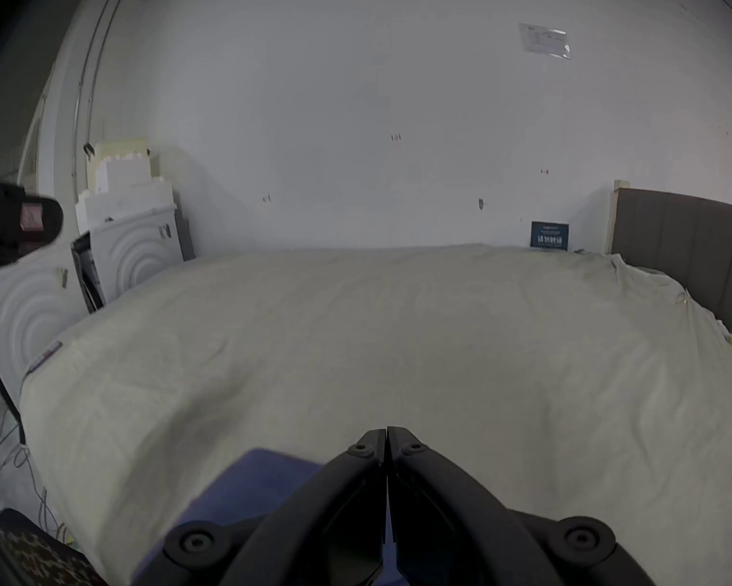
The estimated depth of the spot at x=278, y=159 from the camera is 1162 mm.
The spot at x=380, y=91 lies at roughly 941 mm from the camera.
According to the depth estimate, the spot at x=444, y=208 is 1054 mm from the camera.
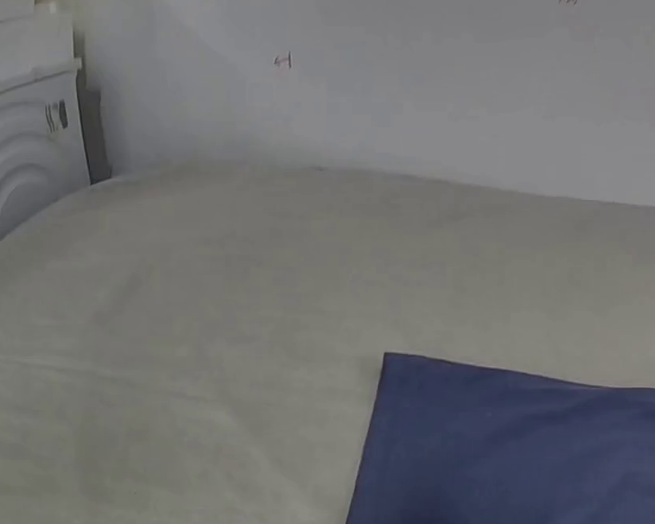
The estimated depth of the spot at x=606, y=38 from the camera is 818 mm.
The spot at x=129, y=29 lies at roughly 1178 mm from the camera.
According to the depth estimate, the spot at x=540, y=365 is 411 mm from the camera.
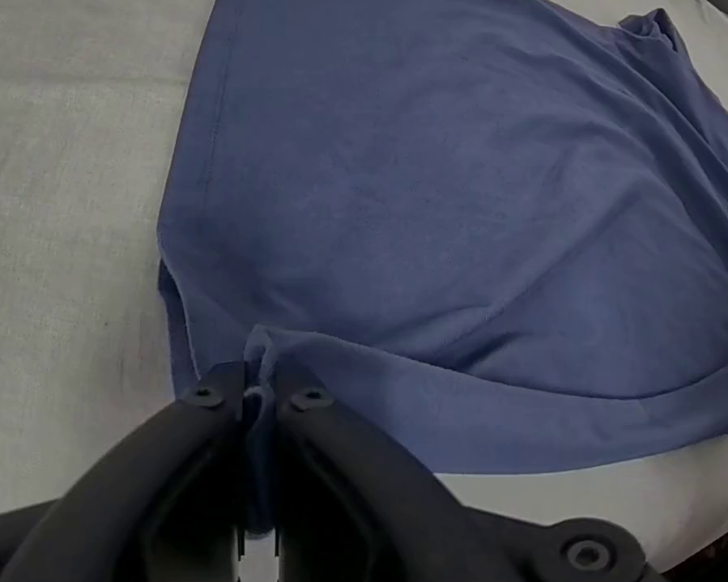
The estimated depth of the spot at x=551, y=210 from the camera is 269 mm.
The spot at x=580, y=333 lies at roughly 237 mm from the camera.
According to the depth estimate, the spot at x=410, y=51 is 297 mm from the camera.
